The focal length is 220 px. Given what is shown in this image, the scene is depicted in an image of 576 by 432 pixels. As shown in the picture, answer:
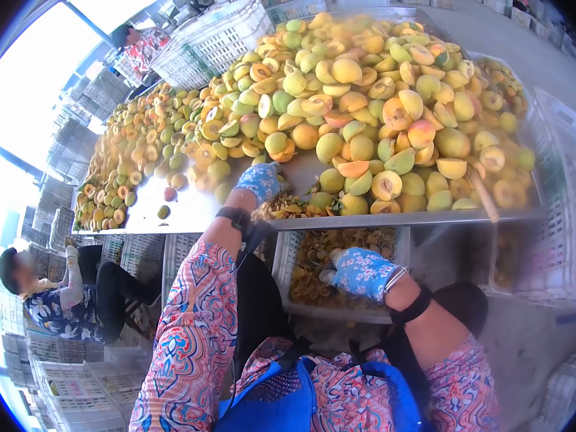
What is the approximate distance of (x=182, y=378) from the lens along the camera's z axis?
0.547ft

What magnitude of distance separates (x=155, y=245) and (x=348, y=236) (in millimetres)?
1085

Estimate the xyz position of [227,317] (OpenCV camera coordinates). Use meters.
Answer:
(-0.093, 0.153, 0.301)

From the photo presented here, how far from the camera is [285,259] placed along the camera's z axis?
25.12 inches

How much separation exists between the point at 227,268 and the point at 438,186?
40.8 cm

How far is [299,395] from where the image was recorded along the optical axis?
19.8 centimetres

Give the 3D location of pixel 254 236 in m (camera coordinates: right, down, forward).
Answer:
(-0.063, 0.039, 0.408)

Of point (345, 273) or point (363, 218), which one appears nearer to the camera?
point (345, 273)

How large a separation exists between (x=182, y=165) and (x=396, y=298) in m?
0.772

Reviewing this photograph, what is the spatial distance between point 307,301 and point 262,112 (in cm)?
54.4

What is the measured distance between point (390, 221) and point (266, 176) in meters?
0.250

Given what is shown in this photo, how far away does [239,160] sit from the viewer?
605 mm

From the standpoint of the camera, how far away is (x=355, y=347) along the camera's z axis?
405 mm

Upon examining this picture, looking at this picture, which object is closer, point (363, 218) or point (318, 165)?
point (363, 218)

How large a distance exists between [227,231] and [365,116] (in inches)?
13.66

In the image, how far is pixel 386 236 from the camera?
0.682 m

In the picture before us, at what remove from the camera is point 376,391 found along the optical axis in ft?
0.672

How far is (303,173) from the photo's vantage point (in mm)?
525

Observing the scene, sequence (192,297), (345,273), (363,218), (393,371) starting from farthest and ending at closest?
(363,218) → (345,273) → (192,297) → (393,371)

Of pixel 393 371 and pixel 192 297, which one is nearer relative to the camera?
pixel 393 371

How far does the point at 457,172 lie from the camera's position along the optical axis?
12.71 inches

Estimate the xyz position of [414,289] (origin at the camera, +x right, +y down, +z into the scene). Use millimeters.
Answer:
(181, 104, 267)

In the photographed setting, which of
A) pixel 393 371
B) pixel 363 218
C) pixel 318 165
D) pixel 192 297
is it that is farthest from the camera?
pixel 318 165
